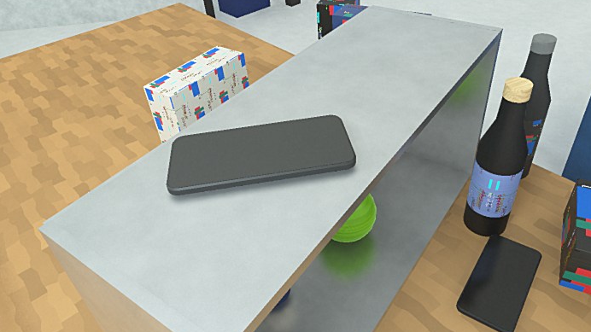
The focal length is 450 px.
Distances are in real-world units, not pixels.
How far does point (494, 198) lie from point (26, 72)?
114.7 cm

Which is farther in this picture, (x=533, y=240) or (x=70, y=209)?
(x=533, y=240)

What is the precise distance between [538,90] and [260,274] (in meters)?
0.513

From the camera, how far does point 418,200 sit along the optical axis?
68.1cm

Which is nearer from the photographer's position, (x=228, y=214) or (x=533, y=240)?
(x=228, y=214)

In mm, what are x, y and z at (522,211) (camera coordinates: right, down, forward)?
(339, 68, 661)

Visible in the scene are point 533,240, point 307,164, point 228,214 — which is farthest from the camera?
point 533,240

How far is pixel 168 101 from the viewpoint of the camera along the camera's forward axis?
604 millimetres

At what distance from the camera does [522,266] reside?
578 millimetres

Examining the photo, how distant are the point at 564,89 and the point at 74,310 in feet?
7.889

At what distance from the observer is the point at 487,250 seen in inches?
23.72

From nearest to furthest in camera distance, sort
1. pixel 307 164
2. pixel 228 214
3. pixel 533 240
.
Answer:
pixel 228 214 < pixel 307 164 < pixel 533 240

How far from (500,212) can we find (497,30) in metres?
0.241

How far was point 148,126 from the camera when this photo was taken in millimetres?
923

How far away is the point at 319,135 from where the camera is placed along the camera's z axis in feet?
1.333

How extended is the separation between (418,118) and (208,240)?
229 mm

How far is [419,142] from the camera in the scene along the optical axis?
0.745 metres

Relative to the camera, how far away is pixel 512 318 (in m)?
0.525

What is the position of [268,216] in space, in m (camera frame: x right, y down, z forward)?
(-0.020, 0.038, 0.345)

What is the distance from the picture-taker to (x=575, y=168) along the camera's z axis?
5.499ft

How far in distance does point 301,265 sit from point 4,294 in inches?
20.54

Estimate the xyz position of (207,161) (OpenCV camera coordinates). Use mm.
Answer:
(-75, -4, 390)
